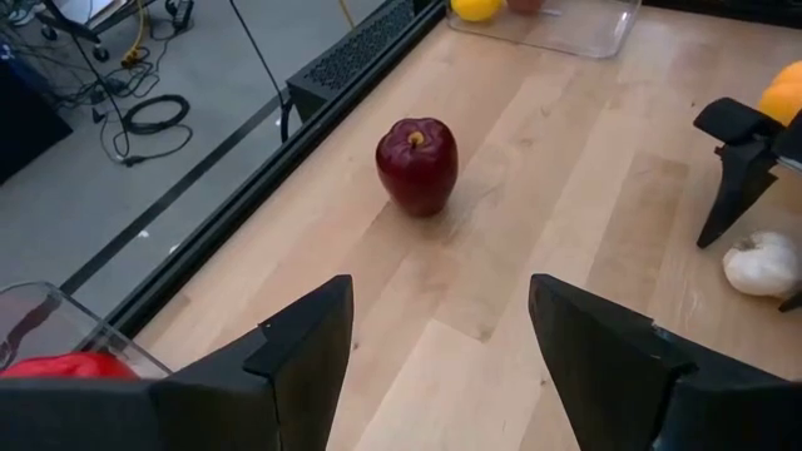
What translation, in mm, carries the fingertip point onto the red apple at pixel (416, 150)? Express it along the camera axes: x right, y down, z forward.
(0, -81, 211)

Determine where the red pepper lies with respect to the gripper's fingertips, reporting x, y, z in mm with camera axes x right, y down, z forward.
(-209, 62, 134)

